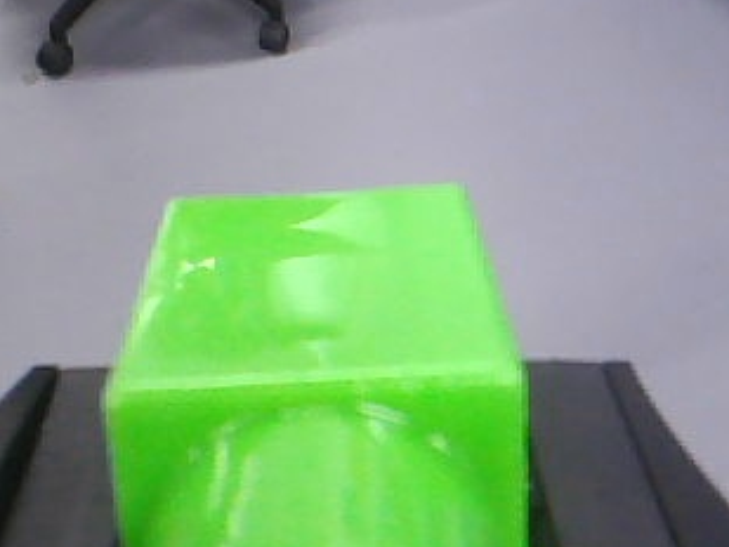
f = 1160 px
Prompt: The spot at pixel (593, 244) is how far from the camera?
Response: Depth: 166.1 centimetres.

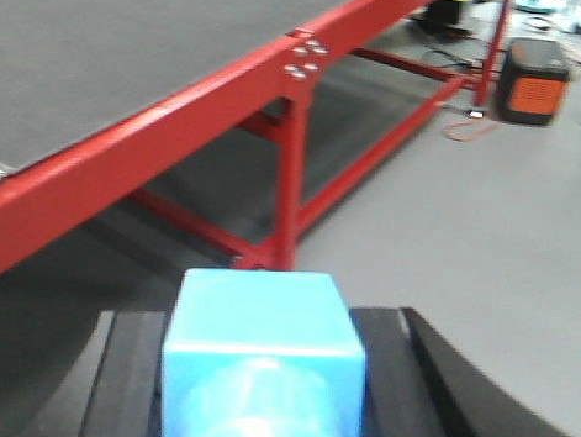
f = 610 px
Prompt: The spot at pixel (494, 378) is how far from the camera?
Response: Depth: 147.4 centimetres.

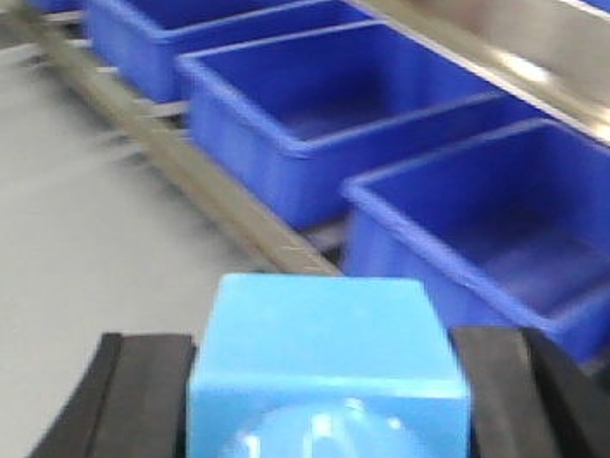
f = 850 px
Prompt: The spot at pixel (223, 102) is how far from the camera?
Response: Depth: 129.7 centimetres.

